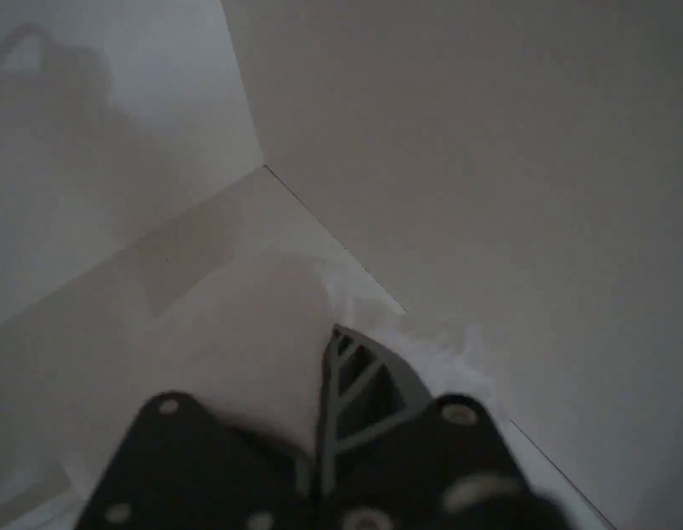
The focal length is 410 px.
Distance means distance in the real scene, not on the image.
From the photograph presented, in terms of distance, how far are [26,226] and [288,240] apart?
0.267 metres

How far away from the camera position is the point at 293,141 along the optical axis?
38.9 cm

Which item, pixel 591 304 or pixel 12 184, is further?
pixel 12 184

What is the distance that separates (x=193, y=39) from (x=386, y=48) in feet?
0.746

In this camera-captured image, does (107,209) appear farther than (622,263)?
Yes

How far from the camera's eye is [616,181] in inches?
5.74

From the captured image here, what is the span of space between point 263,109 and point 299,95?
9.9 centimetres

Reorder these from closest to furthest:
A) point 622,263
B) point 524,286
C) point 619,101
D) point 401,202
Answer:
point 619,101, point 622,263, point 524,286, point 401,202

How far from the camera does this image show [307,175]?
412 mm

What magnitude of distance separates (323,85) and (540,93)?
17.0cm

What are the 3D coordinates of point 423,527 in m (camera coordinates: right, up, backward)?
(0.011, -0.036, -0.055)

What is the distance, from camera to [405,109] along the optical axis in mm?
223

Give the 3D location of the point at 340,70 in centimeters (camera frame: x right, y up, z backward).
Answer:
(0.0, 12.4, -25.0)

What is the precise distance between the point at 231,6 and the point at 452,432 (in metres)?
0.371

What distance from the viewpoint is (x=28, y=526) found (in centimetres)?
30.4

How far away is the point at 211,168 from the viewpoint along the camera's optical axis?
18.28 inches

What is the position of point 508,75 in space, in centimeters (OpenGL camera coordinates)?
(6.8, 7.5, -15.5)

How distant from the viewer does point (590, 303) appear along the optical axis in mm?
197

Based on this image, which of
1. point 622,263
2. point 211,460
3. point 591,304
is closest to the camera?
point 211,460

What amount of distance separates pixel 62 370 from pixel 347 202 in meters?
0.333

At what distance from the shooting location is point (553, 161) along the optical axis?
0.540 ft

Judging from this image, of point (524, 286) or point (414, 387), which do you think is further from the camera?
point (524, 286)

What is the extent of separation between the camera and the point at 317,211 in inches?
18.00
